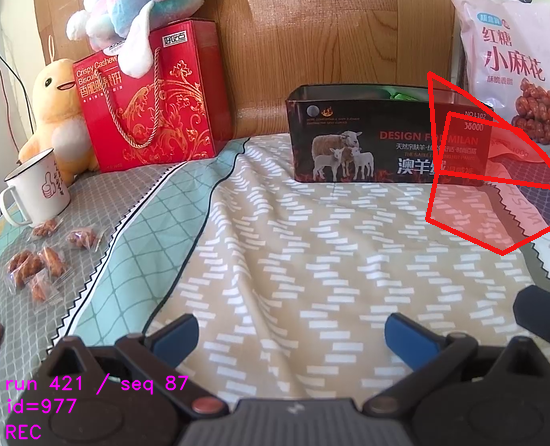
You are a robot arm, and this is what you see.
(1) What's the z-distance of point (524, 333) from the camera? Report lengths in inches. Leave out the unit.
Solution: 4.5
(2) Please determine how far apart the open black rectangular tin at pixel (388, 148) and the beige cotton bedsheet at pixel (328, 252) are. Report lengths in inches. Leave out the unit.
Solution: 4.8
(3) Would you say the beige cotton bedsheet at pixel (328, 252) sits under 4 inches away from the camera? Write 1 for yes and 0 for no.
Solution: 0
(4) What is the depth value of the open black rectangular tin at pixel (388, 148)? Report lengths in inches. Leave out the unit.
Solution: 9.9
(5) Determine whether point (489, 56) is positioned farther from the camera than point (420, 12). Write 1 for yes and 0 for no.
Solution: 0
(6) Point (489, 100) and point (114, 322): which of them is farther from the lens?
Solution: point (489, 100)
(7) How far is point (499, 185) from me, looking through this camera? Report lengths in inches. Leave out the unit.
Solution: 9.0
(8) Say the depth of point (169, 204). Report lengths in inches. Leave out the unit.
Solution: 11.0
